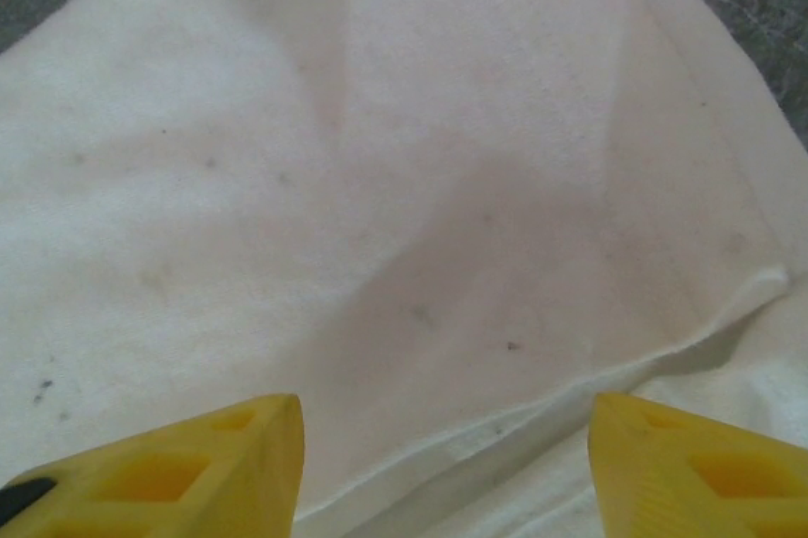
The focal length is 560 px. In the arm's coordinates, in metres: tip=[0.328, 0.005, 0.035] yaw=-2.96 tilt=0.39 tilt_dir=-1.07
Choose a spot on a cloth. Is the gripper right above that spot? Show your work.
Cloth: pixel (405, 152)
Spot straight below the gripper: (458, 376)
Gap right in the image ≈ -0.010 m
Gap up in the image ≈ 0.046 m
Image right, in the arm's axes = (cos(yaw), sin(yaw)) = (cos(-2.96), sin(-2.96)) = (-0.984, -0.181)
Image up, in the arm's axes = (-sin(yaw), cos(yaw)) = (0.181, -0.984)
Move = gap right × image right + gap up × image up = -0.010 × (-0.984, -0.181) + 0.046 × (0.181, -0.984) = (0.018, -0.043) m
New position = tip + move = (0.328, 0.005) + (0.018, -0.043) = (0.346, -0.038) m
Length of the move = √(0.018² + (-0.043)²) = 0.047 m
Lined up (within 0.02 m)? 0.047 ≥ 0.02, so no
